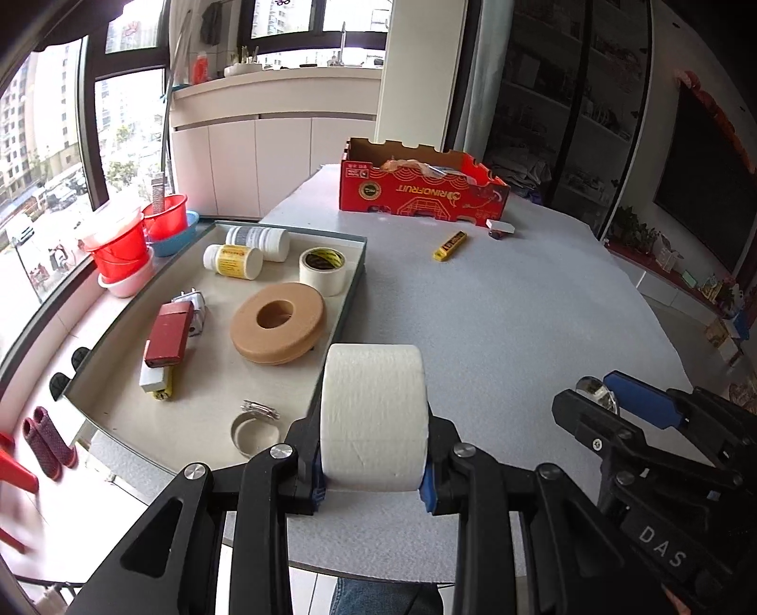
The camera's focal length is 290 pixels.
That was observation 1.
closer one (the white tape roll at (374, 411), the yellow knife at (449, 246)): The white tape roll.
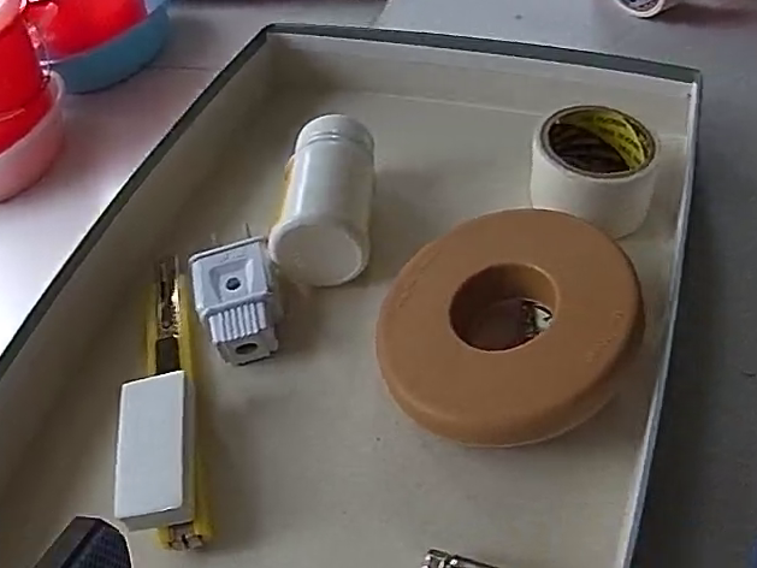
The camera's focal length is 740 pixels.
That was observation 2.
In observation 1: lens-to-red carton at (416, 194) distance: 440mm.
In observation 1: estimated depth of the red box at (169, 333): 194mm.
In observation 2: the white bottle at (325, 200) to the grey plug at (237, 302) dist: 46mm.
